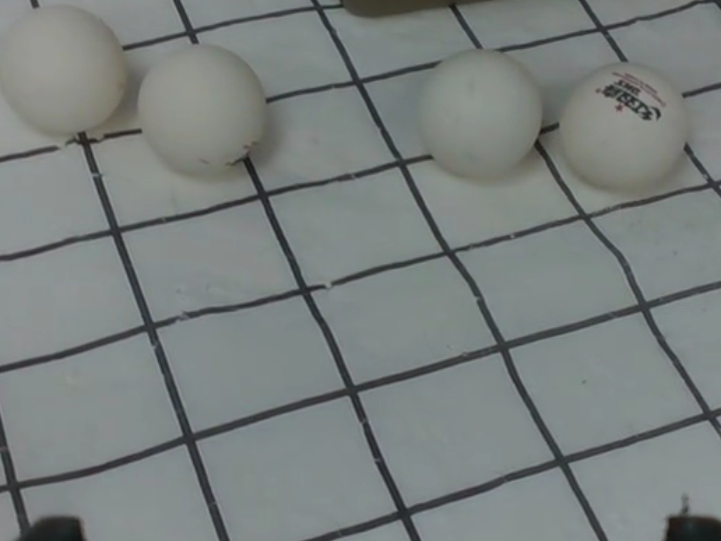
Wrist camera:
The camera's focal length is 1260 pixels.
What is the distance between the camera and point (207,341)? ~37.2 cm
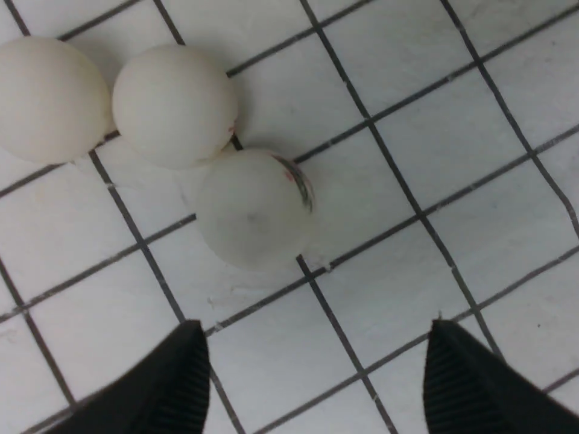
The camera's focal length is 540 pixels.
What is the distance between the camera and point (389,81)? ~21.2 cm
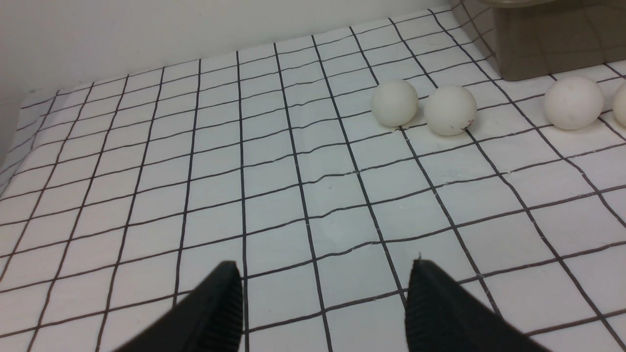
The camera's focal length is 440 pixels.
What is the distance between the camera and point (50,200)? ~40.4 cm
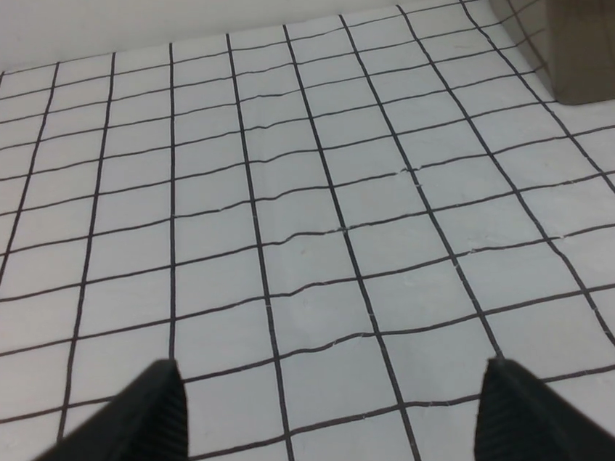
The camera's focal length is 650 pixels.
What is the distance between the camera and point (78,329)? ~33.0 cm
